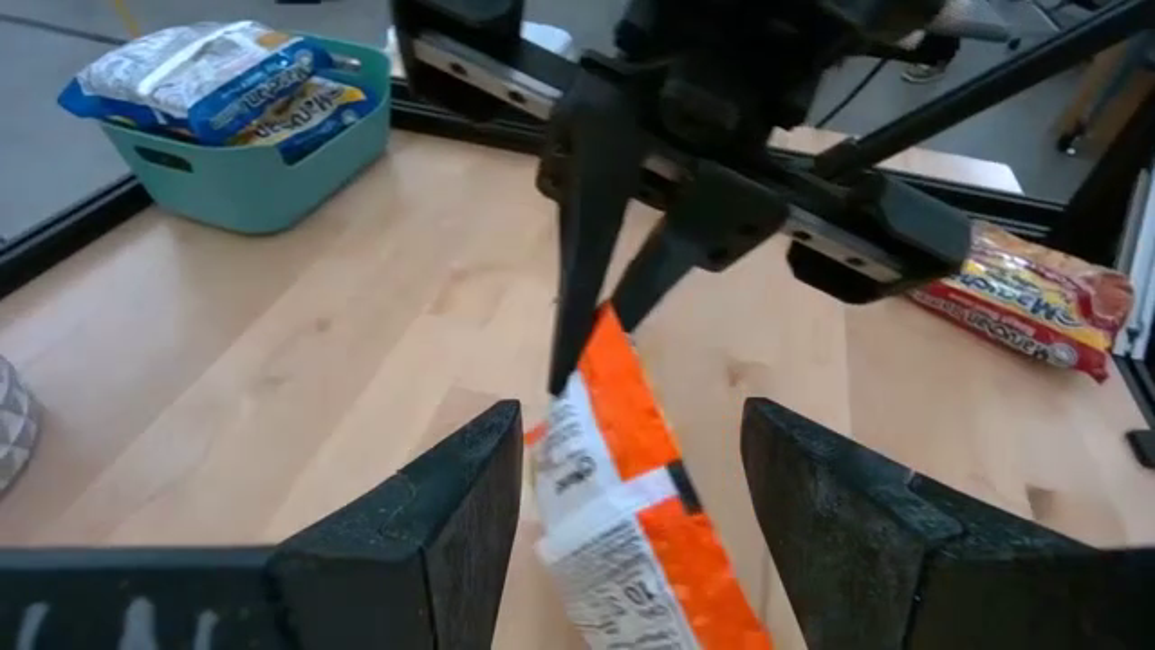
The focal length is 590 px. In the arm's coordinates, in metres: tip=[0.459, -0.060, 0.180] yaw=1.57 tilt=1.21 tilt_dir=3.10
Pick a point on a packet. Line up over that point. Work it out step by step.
Packet: pixel (632, 553)
Where the gripper would land: (594, 603)
Gap right in the picture ≈ 0.008 m
Gap up in the picture ≈ 0.006 m
Picture right, in the arm's axes = (cos(yaw), sin(yaw)) = (cos(1.57), sin(1.57)) = (0.001, 1.000)
Picture up, in the arm's axes = (-sin(yaw), cos(yaw)) = (-1.000, 0.001)
Move = gap right × picture right + gap up × picture up = 0.008 × (0.001, 1.000) + 0.006 × (-1.000, 0.001) = (-0.006, 0.008) m
Target = tip + move = (0.459, -0.060) + (-0.006, 0.008) = (0.453, -0.052) m
Length of the move = √((-0.006)² + 0.008²) = 0.010 m
Already lined up (within 0.02 m)? 0.010 < 0.02, so yes
